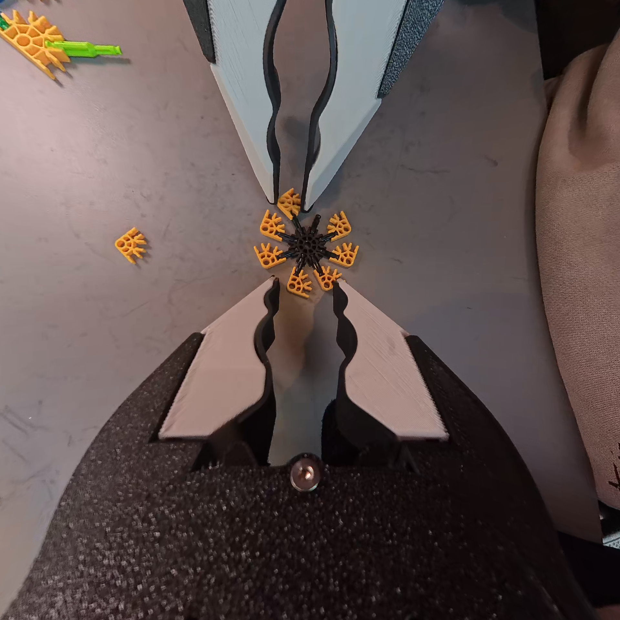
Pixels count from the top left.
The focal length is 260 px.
**Work out which of pixel <502, 381> and the loose orange connector at <130, 245> is closer to the camera. Answer in JSON.**
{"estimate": "loose orange connector at <130, 245>"}

**From this vantage point, how far off is the black hub at <307, 246> (centimetres)? Answer in JSON.**
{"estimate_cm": 15.9}

**When you look at this picture and think about how far things are from the camera, which would you say is nearer, pixel <466, 37> or pixel <0, 80>? Answer in JSON.**
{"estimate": "pixel <0, 80>"}

**Estimate how far the loose orange connector at <130, 245> lies from the black hub at <307, 246> in the physical scene. [centimetres] Answer in JSON.**
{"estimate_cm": 9.9}

**Give me the range from the camera to pixel <73, 75>. [centimetres] Answer in JSON.**
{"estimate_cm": 15.0}

**How far is pixel <365, 445> from where the picture was taken (centimetres)? Answer in JSON.**
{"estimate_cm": 7.3}

**I'm checking: pixel <136, 281> further than 19 cm from the camera? Answer in JSON.**
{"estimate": false}

